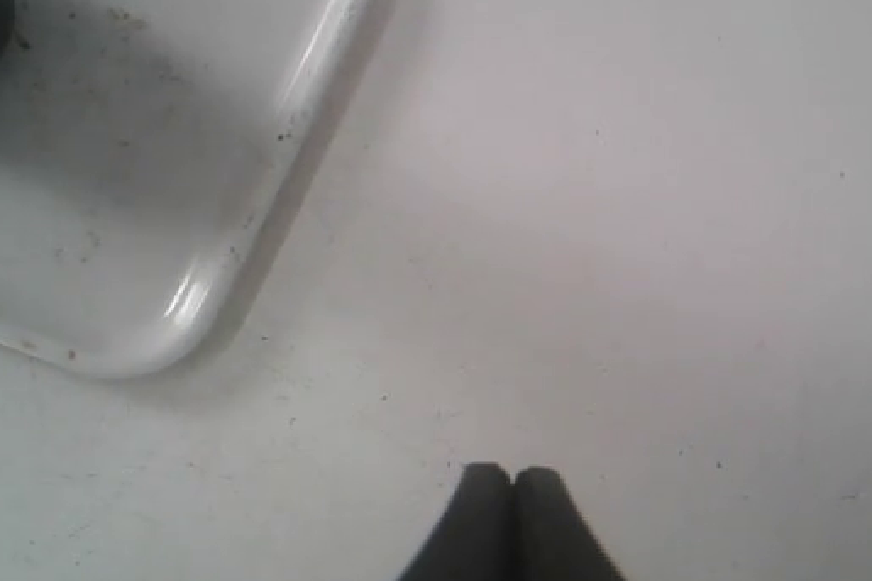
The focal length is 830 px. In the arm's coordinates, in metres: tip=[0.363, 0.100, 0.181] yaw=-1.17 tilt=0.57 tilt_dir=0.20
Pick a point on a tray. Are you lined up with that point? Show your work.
Tray: at (144, 112)
Where the gripper would land: (433, 503)
Offset right in the image ≈ -0.107 m
Offset up in the image ≈ 0.133 m
Image right, in the arm's axes = (cos(yaw), sin(yaw)) = (cos(-1.17), sin(-1.17)) = (0.390, -0.921)
Image up, in the arm's axes = (-sin(yaw), cos(yaw)) = (0.921, 0.390)
Move = offset right × image right + offset up × image up = -0.107 × (0.390, -0.921) + 0.133 × (0.921, 0.390) = (0.081, 0.150) m
Goal = tip + move = (0.363, 0.100) + (0.081, 0.150) = (0.444, 0.250) m
Length of the move = √(0.081² + 0.150²) = 0.170 m
Lined up (within 0.02 m)? 0.170 ≥ 0.02, so no
